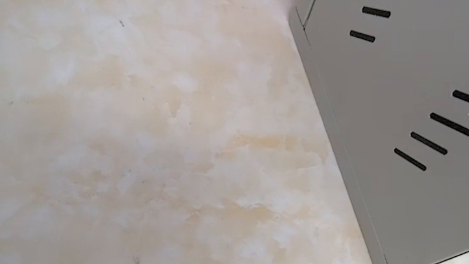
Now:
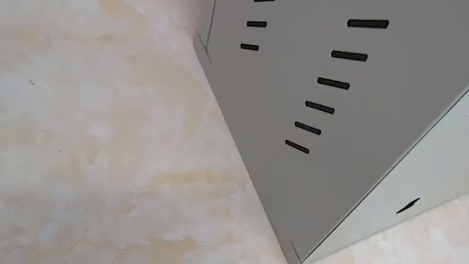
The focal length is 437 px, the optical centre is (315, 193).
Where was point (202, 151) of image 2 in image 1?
[285, 116]
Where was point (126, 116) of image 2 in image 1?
[212, 69]
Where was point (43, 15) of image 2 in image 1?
out of view
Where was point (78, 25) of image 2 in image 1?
out of view
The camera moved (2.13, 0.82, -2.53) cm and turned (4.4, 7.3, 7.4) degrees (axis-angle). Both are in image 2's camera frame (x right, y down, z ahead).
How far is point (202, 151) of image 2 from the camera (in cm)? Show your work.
Match in image 1: (285, 116)
Lens distortion: small, but non-square pixels can throw off triangulation
Estimated depth ≈ 35.0 cm
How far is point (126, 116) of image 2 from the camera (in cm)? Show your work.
Match in image 1: (212, 69)
Lens distortion: small, but non-square pixels can throw off triangulation
Estimated depth ≈ 34.0 cm
